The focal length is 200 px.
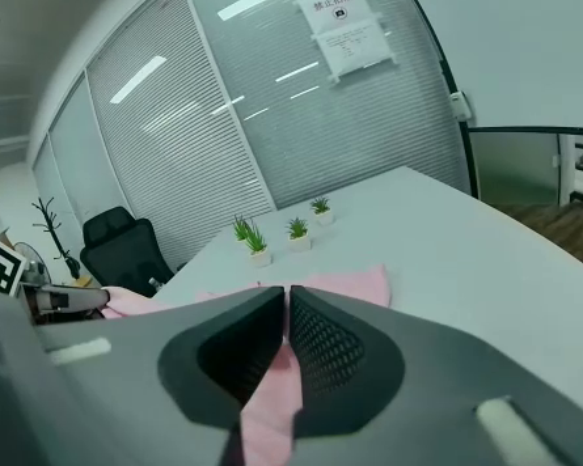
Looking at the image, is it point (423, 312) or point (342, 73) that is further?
point (342, 73)

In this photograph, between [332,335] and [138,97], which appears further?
[138,97]

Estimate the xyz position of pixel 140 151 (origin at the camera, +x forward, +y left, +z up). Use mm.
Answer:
(1046, 1011, 500)

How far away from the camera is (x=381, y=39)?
23.45 inches

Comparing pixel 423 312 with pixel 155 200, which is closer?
pixel 423 312

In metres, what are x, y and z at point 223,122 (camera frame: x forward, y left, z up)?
(0.897, 0.363, 0.570)

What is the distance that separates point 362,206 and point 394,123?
1.729 ft

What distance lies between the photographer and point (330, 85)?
753 mm

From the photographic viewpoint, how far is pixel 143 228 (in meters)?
1.16

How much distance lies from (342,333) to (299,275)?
0.37 m

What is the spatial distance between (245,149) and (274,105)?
27.3cm

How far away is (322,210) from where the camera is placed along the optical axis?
2.016ft

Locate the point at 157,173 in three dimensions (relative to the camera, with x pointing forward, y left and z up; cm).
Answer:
(109.7, 87.3, 35.4)

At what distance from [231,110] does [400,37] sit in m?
0.94

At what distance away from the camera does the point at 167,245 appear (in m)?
1.35

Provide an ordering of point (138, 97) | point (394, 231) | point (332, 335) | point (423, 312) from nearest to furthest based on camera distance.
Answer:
point (332, 335), point (423, 312), point (394, 231), point (138, 97)

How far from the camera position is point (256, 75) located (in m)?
0.77

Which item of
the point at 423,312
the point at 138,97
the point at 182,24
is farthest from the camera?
the point at 138,97

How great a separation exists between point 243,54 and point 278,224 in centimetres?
87.5

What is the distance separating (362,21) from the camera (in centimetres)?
56.4

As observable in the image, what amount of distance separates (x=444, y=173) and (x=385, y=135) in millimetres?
392

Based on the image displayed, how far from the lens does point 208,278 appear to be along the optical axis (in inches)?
24.08

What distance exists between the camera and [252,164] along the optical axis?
97.1cm
